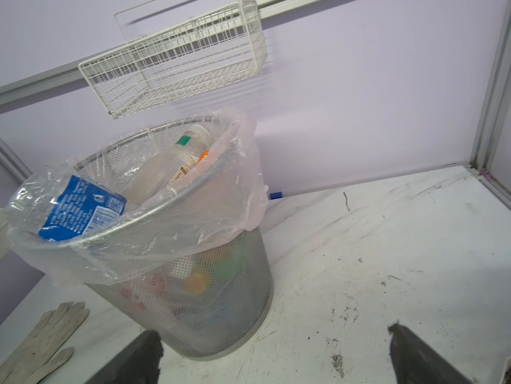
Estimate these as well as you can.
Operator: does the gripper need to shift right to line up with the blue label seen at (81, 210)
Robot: No
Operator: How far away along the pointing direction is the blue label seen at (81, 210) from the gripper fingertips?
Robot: About 15.6 cm
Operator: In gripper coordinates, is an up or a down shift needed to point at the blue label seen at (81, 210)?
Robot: Down
